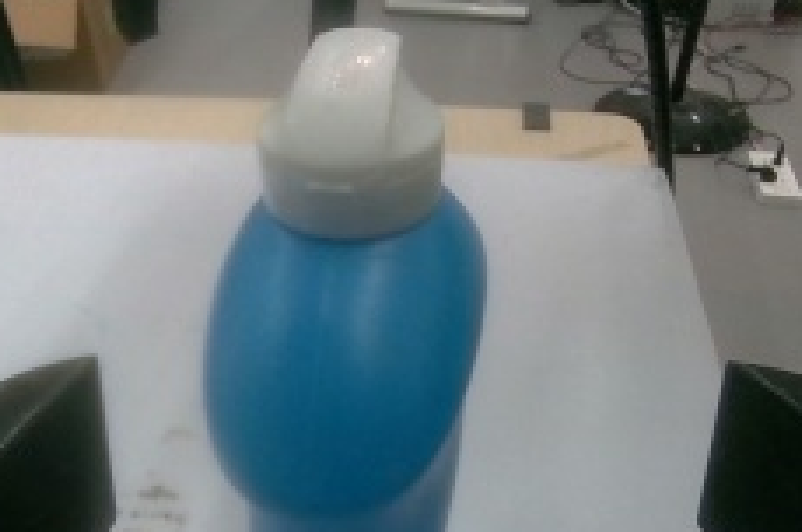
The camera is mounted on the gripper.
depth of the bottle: 127 mm
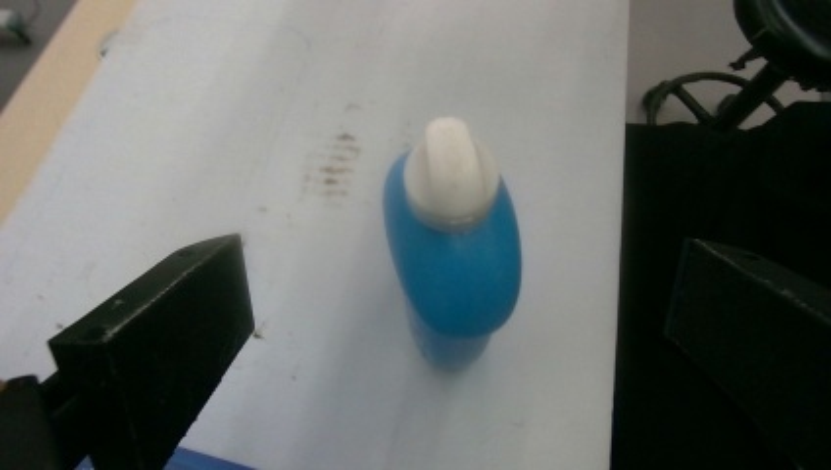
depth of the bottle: 141 mm
